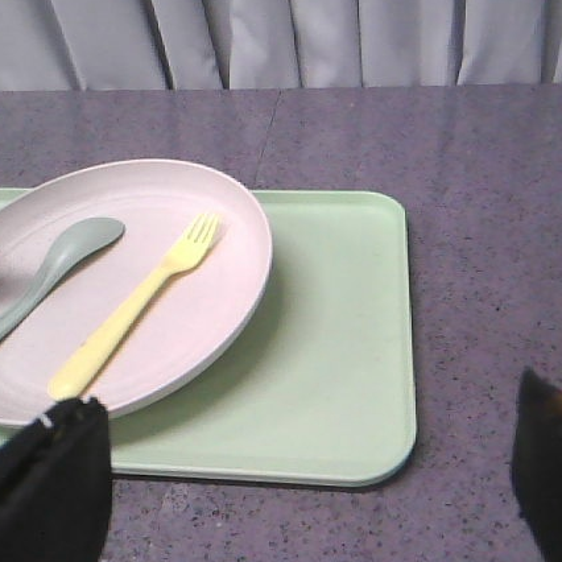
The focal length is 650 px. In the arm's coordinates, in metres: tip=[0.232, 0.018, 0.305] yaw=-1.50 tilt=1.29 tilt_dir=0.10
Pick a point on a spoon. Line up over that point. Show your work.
Spoon: pixel (91, 234)
Spot straight below the gripper: below the image
Gap right in the image ~ -0.177 m
Gap up in the image ~ 0.336 m
Image right, in the arm's axes = (cos(yaw), sin(yaw)) = (cos(-1.50), sin(-1.50)) = (0.071, -0.997)
Image up, in the arm's axes = (-sin(yaw), cos(yaw)) = (0.997, 0.071)
Move = gap right * image right + gap up * image up = -0.177 * (0.071, -0.997) + 0.336 * (0.997, 0.071) = (0.322, 0.200) m
Target = tip + move = (0.232, 0.018) + (0.322, 0.200) = (0.554, 0.218) m
Length of the move = sqrt(0.322**2 + 0.200**2) = 0.379 m
Lined up before the move (within 0.02 m)? 0.379 >= 0.02, so no
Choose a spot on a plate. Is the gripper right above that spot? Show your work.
Plate: pixel (206, 306)
Spot straight below the gripper: below the image
Gap right in the image ~ -0.082 m
Gap up in the image ~ 0.258 m
Image right, in the arm's axes = (cos(yaw), sin(yaw)) = (cos(-1.50), sin(-1.50)) = (0.071, -0.997)
Image up, in the arm's axes = (-sin(yaw), cos(yaw)) = (0.997, 0.071)
Move = gap right * image right + gap up * image up = -0.082 * (0.071, -0.997) + 0.258 * (0.997, 0.071) = (0.251, 0.100) m
Target = tip + move = (0.232, 0.018) + (0.251, 0.100) = (0.483, 0.118) m
Length of the move = sqrt(0.251**2 + 0.100**2) = 0.270 m
Lined up (within 0.02 m)? 0.270 >= 0.02, so no
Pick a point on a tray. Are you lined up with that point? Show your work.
Tray: pixel (308, 401)
Spot straight below the gripper: below the image
Gap right in the image ~ -0.015 m
Gap up in the image ~ 0.176 m
Image right, in the arm's axes = (cos(yaw), sin(yaw)) = (cos(-1.50), sin(-1.50)) = (0.071, -0.997)
Image up, in the arm's axes = (-sin(yaw), cos(yaw)) = (0.997, 0.071)
Move = gap right * image right + gap up * image up = -0.015 * (0.071, -0.997) + 0.176 * (0.997, 0.071) = (0.174, 0.027) m
Target = tip + move = (0.232, 0.018) + (0.174, 0.027) = (0.406, 0.045) m
Length of the move = sqrt(0.174**2 + 0.027**2) = 0.176 m
Lined up (within 0.02 m)? 0.176 >= 0.02, so no
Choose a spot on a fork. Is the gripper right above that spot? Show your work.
Fork: pixel (187, 251)
Spot straight below the gripper: below the image
Gap right in the image ~ -0.102 m
Gap up in the image ~ 0.318 m
Image right, in the arm's axes = (cos(yaw), sin(yaw)) = (cos(-1.50), sin(-1.50)) = (0.071, -0.997)
Image up, in the arm's axes = (-sin(yaw), cos(yaw)) = (0.997, 0.071)
Move = gap right * image right + gap up * image up = -0.102 * (0.071, -0.997) + 0.318 * (0.997, 0.071) = (0.310, 0.124) m
Target = tip + move = (0.232, 0.018) + (0.310, 0.124) = (0.542, 0.142) m
Length of the move = sqrt(0.310**2 + 0.124**2) = 0.334 m
Lined up (within 0.02 m)? 0.334 >= 0.02, so no
